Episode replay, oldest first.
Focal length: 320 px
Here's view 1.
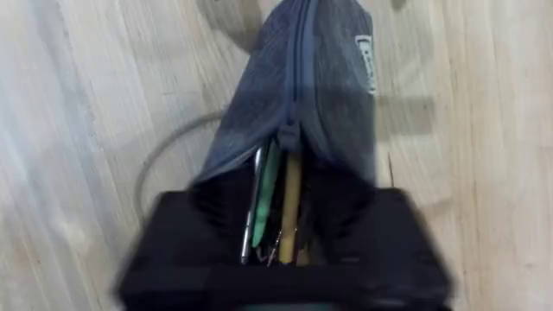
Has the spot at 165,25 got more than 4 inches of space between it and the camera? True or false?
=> true
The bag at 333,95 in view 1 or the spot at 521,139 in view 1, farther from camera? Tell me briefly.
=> The spot at 521,139 in view 1, it's more distant.
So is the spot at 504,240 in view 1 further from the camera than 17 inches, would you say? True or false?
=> false
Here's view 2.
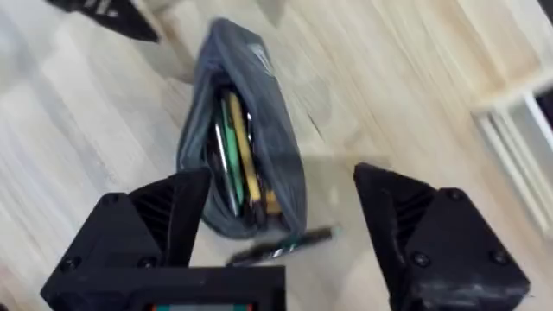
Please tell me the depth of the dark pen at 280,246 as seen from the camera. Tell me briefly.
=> About 14.4 inches from the camera.
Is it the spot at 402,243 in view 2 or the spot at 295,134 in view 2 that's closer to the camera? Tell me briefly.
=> The spot at 402,243 in view 2 is nearer the lens.
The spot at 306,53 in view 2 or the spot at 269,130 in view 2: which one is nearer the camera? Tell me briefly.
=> The spot at 269,130 in view 2 is nearer the lens.
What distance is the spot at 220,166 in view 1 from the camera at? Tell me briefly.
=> The depth is 6.3 inches.
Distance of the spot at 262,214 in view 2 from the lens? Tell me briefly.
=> Somewhere near 12.9 inches.
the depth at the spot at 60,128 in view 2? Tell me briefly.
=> It's 14.1 inches away.
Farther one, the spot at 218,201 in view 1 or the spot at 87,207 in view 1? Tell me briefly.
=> It's the spot at 87,207 in view 1.
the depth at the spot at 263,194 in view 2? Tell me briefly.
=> The spot at 263,194 in view 2 sits about 12.8 inches away.
